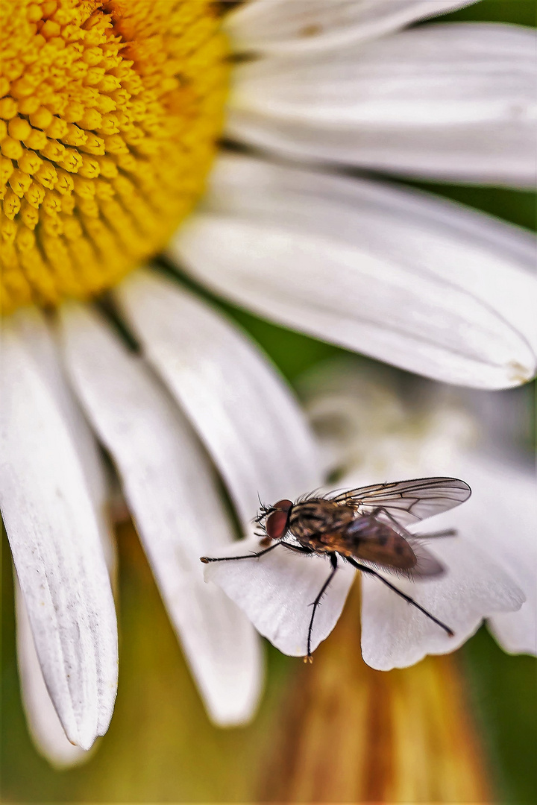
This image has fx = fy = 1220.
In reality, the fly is 7 mm wide.
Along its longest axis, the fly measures 10 mm.
